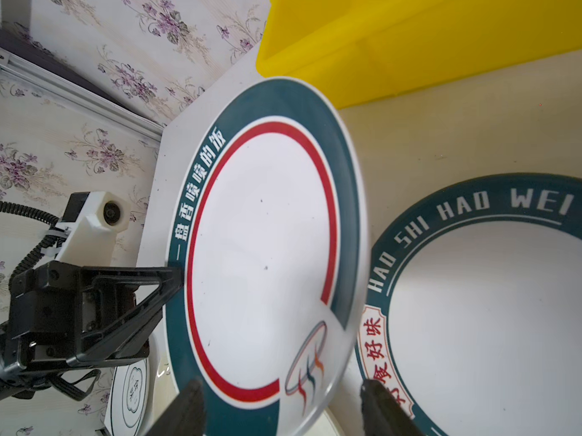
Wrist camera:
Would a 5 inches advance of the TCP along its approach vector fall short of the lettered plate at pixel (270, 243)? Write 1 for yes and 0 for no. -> 0
